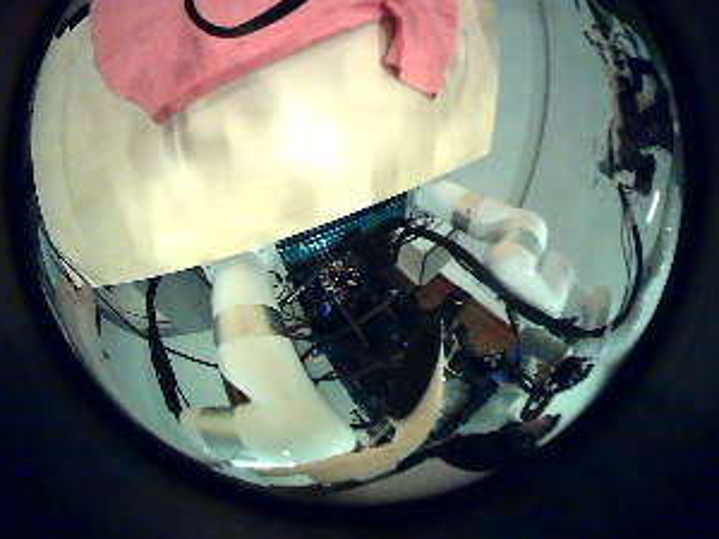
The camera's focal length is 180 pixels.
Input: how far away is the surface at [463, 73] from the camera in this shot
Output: About 7.7 inches.
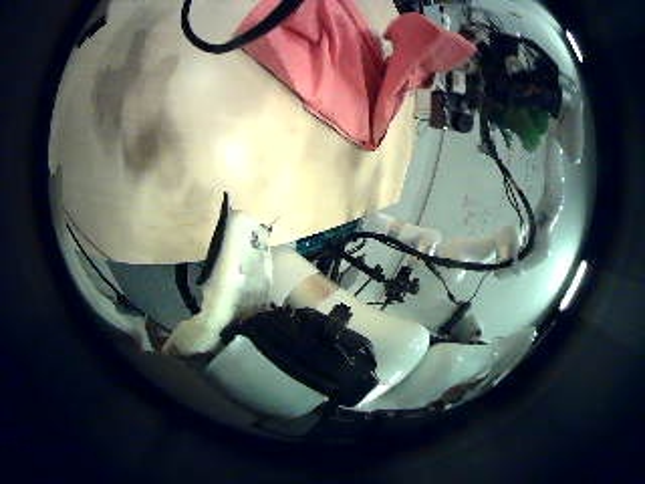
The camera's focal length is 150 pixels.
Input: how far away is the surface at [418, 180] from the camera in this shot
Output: About 46.2 inches.
